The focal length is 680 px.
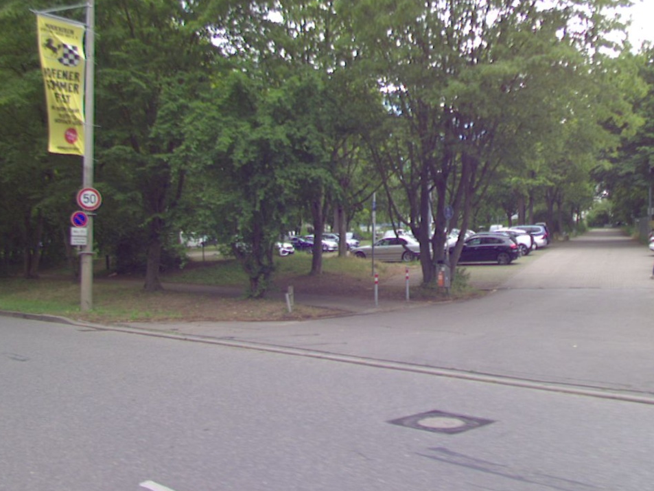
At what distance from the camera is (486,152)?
62.7 feet

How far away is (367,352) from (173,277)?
24462 millimetres

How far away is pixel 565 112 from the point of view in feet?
68.4

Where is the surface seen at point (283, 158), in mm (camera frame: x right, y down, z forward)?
(-1096, -2232, 18263)

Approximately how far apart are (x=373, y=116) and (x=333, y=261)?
13.6 m

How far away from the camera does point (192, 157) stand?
70.7ft

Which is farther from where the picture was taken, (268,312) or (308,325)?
(268,312)

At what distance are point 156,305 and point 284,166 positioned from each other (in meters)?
5.63

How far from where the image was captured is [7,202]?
29.5 meters

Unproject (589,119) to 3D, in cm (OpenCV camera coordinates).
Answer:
(914, -425, 2301)

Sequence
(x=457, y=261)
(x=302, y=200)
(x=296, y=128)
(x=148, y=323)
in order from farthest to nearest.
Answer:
(x=457, y=261), (x=302, y=200), (x=296, y=128), (x=148, y=323)

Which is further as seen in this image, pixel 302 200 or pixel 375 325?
pixel 302 200

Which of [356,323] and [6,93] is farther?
[6,93]

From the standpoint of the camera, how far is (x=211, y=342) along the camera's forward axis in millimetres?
13257

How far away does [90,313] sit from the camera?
61.7ft

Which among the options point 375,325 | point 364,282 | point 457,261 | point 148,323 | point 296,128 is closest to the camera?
point 375,325

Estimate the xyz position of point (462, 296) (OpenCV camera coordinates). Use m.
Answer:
(4.16, 1.52, 20.69)

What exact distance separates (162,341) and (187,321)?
14.0 feet

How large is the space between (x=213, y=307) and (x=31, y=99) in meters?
10.1

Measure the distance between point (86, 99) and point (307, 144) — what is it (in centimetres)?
639

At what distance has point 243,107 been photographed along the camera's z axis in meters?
18.4

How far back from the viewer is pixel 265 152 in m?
17.7

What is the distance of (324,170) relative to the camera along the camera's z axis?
18.2 metres
